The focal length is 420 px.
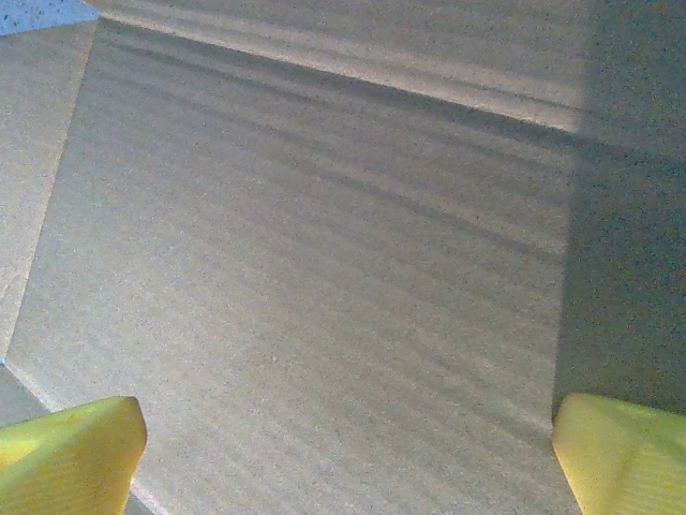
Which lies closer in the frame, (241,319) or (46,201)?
(241,319)

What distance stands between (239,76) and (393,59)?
0.054m

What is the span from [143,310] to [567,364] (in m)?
0.138

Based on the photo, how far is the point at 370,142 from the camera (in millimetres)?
115

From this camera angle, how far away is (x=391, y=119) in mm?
113

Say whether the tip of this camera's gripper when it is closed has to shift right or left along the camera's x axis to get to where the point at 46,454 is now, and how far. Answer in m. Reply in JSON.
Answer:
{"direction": "left", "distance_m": 0.049}

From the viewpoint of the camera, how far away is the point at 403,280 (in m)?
0.110

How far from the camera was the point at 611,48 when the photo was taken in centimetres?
9.1

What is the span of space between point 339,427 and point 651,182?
96 millimetres

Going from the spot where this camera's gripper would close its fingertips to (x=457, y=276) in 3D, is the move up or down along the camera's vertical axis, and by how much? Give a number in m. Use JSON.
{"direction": "up", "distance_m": 0.031}

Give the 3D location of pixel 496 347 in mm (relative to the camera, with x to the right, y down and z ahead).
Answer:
(36, 20, 100)

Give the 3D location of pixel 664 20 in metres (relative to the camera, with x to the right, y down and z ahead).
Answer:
(0.067, -0.051, 0.087)

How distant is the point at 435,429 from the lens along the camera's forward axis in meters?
0.106

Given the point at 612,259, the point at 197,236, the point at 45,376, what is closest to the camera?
the point at 612,259

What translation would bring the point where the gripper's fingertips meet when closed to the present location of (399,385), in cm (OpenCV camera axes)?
(1.3, -0.2, 1.7)

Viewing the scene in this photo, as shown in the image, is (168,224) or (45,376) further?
(45,376)

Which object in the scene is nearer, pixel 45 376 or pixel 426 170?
pixel 426 170

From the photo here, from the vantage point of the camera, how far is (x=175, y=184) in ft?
0.486

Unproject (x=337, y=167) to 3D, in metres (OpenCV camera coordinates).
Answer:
(-0.002, -0.027, 0.120)

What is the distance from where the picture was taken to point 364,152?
11.6 cm

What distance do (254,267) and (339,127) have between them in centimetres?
5.0

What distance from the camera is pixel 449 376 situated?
104 millimetres

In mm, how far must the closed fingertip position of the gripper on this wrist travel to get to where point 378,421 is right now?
22

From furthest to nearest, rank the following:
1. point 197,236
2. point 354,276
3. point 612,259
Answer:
point 197,236 → point 354,276 → point 612,259

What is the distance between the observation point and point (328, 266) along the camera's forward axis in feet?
0.395

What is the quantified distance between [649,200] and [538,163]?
0.023m

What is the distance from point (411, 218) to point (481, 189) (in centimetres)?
1.9
